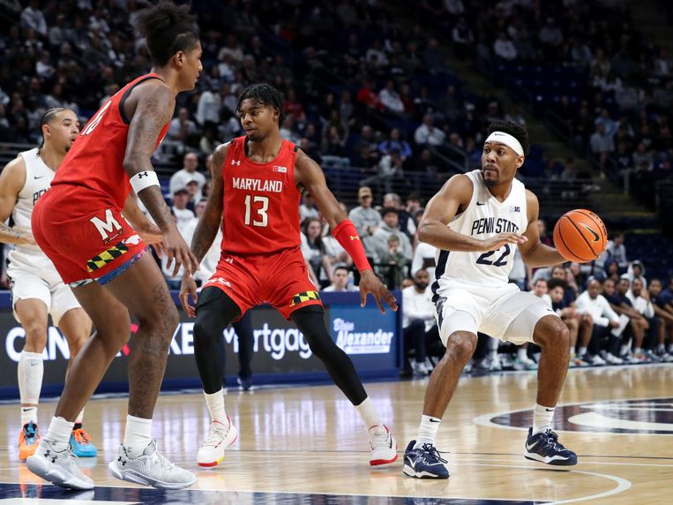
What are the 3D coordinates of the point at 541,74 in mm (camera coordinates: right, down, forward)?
(4982, -4327, 27850)

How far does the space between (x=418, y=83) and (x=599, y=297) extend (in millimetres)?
9241

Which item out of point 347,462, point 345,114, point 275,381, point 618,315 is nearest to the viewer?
point 347,462

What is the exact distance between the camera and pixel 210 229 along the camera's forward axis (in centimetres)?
690

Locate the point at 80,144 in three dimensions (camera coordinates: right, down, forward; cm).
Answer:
(-122, -52, 546)

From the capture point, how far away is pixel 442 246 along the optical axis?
6358 millimetres

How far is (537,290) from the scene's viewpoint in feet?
53.8

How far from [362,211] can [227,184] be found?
9.60 meters

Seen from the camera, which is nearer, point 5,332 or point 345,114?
point 5,332

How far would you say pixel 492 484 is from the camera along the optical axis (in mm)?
5433

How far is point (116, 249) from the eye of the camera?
17.2ft

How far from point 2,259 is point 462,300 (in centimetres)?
789

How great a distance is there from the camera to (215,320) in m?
6.52

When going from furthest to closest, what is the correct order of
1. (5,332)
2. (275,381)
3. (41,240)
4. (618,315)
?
(618,315), (275,381), (5,332), (41,240)

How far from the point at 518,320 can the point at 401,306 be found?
8687 millimetres

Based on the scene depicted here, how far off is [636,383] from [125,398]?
5.82 m

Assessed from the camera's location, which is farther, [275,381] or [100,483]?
[275,381]

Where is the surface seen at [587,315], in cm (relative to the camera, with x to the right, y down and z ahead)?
(383, 96, 1742)

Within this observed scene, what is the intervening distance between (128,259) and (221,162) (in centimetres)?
175

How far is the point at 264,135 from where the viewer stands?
676 cm

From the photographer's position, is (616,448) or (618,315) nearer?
(616,448)

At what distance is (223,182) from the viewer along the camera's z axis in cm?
688

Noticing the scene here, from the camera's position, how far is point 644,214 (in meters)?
24.5
